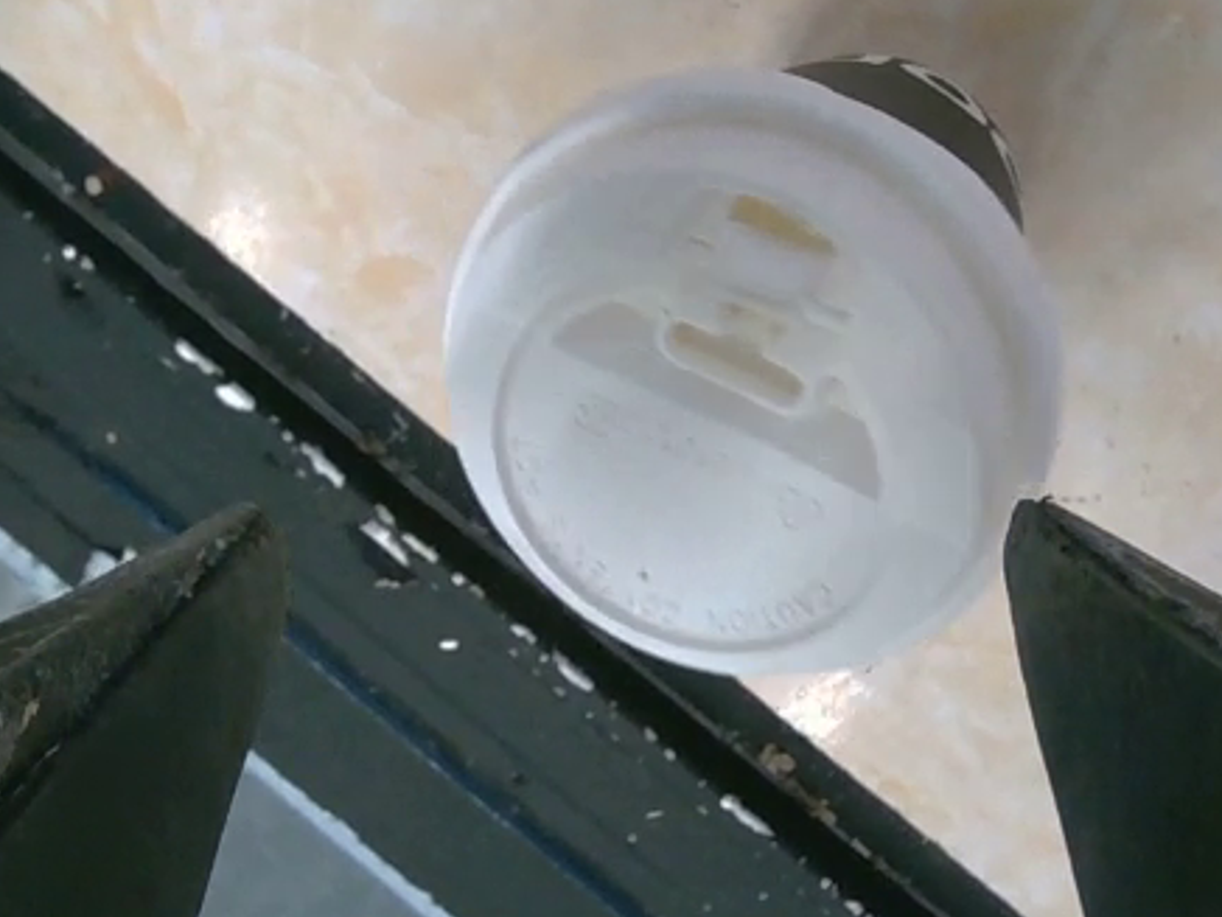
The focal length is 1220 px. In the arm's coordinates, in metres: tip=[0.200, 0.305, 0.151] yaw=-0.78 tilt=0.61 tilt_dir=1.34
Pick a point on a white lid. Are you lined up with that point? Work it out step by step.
White lid: pixel (752, 349)
Going straight down, the gripper lands at: (690, 464)
Offset right in the picture: about 0.009 m
Offset up in the picture: about 0.018 m
Picture right, in the arm's axes = (cos(yaw), sin(yaw)) = (cos(-0.78), sin(-0.78)) = (0.711, -0.703)
Picture up, in the arm's axes = (-sin(yaw), cos(yaw)) = (0.703, 0.711)
Move = offset right * picture right + offset up * picture up = 0.009 * (0.711, -0.703) + 0.018 * (0.703, 0.711) = (0.019, 0.006) m
New position = tip + move = (0.200, 0.305) + (0.019, 0.006) = (0.219, 0.311) m
Distance to move = sqrt(0.019^2 + 0.006^2) = 0.01992 m
Lined up (within 0.02 m)? 0.01992 < 0.02, so yes
